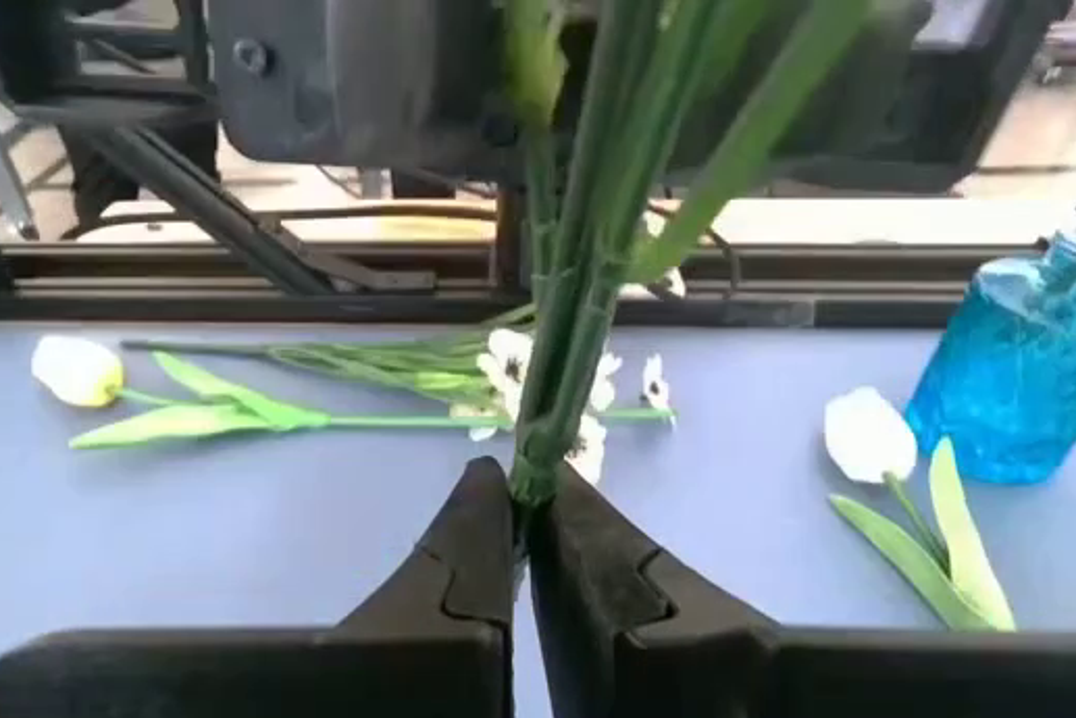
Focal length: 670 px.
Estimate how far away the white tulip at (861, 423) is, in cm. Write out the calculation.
True size ≈ 4.0 cm
Edge pixels: (846, 393), (886, 473)
Size in the image = √((886 − 846)² + (473 − 393)²) = 89 px
Distance from the camera = focal length × true size ÷ size in the image = 670 × 4.0 ÷ 89 = 30.1 cm
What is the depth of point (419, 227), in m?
0.484
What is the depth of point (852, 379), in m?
0.351
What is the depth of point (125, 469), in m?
0.321
